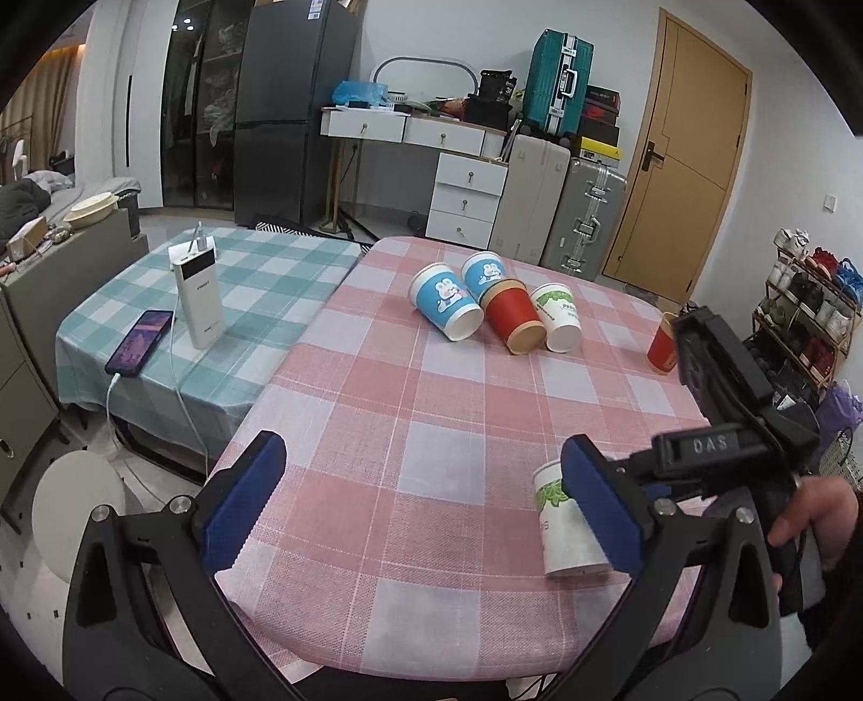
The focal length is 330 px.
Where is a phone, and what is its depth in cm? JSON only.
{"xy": [139, 342], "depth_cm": 40.9}
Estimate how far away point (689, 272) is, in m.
2.05
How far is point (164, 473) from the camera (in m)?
0.59
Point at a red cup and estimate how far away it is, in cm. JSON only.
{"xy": [511, 313], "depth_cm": 41.1}
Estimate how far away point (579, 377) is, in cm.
40.9
